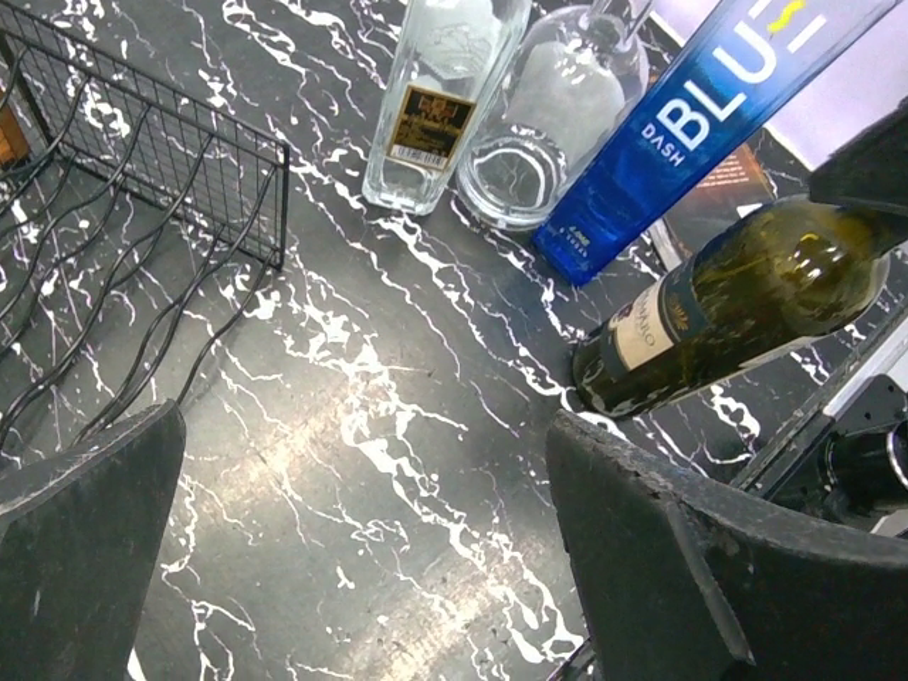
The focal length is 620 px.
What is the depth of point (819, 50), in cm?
28.0
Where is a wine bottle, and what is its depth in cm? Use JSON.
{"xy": [783, 280], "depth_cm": 29.3}
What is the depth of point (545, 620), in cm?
40.8
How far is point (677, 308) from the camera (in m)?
0.354
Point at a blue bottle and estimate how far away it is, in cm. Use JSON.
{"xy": [762, 46], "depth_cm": 29.7}
